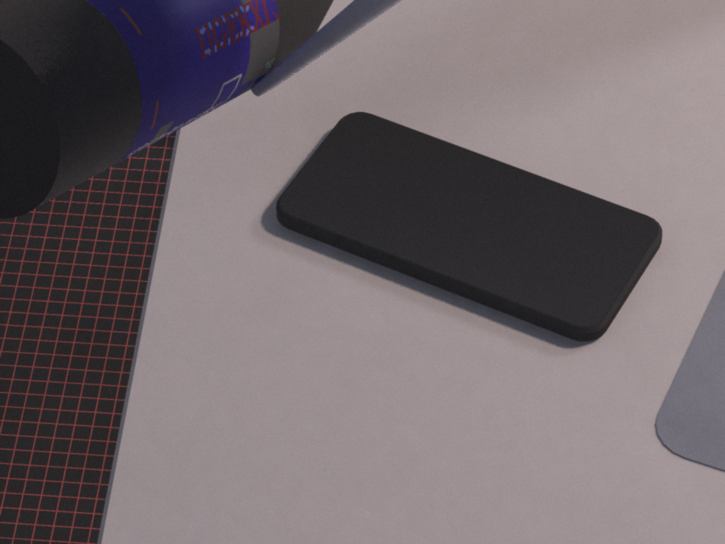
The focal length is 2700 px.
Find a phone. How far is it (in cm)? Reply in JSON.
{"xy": [471, 225], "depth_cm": 113.6}
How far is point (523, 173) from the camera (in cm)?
115.7
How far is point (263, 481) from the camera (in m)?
1.053
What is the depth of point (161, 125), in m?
0.830
